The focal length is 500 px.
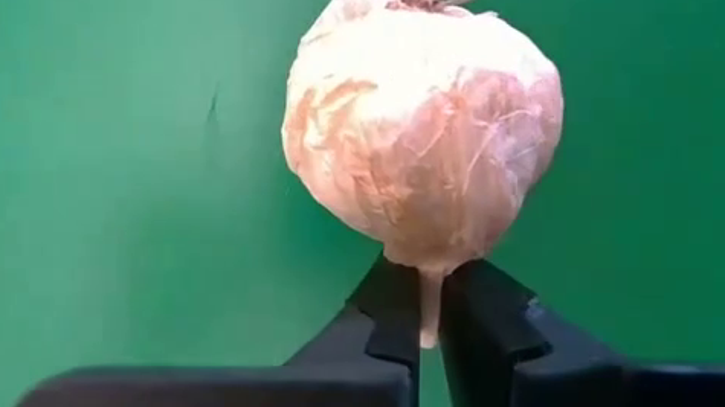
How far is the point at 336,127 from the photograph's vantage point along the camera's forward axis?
82 mm

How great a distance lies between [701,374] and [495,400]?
31 mm

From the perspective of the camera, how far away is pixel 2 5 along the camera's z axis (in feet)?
0.389

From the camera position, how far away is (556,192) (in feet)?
0.469

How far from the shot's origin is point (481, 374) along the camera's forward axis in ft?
0.220

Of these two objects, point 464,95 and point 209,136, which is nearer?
point 464,95

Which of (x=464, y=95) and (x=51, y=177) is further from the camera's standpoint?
(x=51, y=177)

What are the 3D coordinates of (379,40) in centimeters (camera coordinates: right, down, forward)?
(0.3, -2.8, 8.4)

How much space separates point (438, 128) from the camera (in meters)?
0.078

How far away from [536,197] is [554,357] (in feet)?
0.298

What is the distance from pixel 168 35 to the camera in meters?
0.124

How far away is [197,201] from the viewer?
0.133 metres

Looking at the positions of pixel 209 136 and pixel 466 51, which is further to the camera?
pixel 209 136

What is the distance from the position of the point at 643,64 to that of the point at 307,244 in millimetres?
109

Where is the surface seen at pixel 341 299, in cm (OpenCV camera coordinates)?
(-0.6, 2.7, 14.3)

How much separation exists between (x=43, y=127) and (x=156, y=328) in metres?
0.060

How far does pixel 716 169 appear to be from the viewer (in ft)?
0.482
